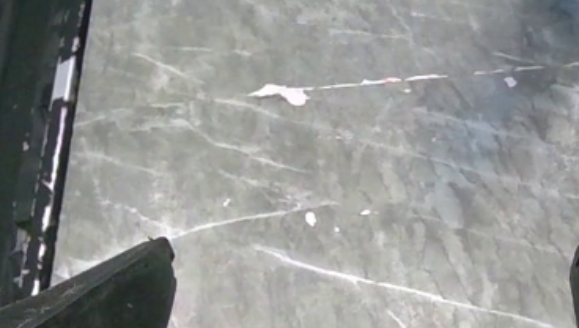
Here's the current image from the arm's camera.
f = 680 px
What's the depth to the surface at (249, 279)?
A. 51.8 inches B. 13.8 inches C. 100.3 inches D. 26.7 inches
B.
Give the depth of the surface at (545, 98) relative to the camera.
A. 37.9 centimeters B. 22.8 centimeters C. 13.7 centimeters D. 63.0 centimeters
A.
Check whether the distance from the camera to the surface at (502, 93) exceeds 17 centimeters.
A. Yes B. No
A.
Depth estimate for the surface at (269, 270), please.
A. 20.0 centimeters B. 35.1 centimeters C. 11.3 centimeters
B.
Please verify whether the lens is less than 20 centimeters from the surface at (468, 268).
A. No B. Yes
A.
